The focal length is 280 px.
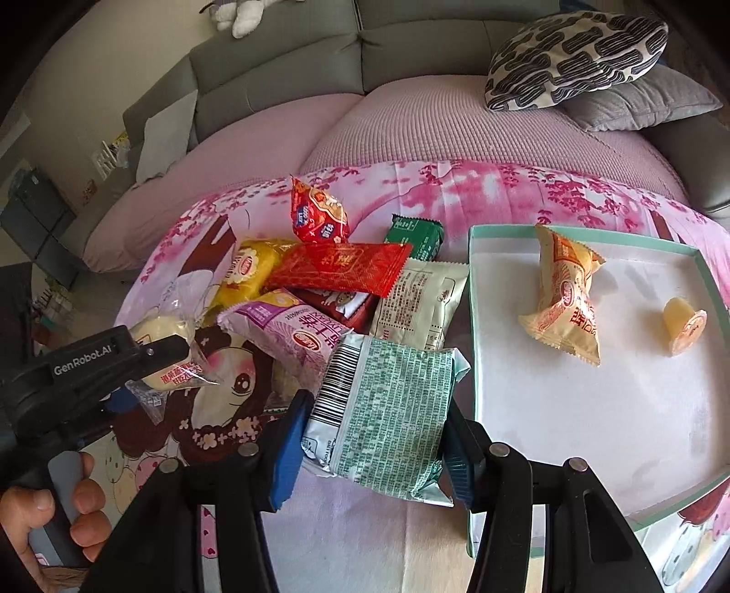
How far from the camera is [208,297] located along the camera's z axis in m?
0.275

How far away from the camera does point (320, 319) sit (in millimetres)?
177

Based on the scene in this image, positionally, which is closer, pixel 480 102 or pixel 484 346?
pixel 484 346

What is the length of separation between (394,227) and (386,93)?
56.6 centimetres

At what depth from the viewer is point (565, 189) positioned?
0.772ft

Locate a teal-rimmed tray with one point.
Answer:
[477,318]

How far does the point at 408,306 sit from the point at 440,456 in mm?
111

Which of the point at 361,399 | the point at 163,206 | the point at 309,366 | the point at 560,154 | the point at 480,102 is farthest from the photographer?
the point at 163,206

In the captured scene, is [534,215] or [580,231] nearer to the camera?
[580,231]

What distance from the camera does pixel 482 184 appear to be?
0.266m

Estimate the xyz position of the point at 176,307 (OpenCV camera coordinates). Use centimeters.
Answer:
(-23.1, -1.7, 27.7)

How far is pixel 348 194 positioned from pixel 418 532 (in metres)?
0.335

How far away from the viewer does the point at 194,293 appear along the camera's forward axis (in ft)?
0.920

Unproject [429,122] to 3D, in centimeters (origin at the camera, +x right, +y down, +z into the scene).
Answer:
(9.5, -32.1, 36.3)

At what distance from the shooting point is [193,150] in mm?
755

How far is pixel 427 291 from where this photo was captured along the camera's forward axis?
0.181 m

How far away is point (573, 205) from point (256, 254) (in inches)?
12.85

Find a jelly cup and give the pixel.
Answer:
[682,331]

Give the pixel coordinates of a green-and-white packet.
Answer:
(383, 402)

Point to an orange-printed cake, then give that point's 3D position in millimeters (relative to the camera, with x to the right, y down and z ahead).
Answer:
(564,297), at (118, -15, 141)

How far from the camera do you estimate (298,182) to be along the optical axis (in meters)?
0.237
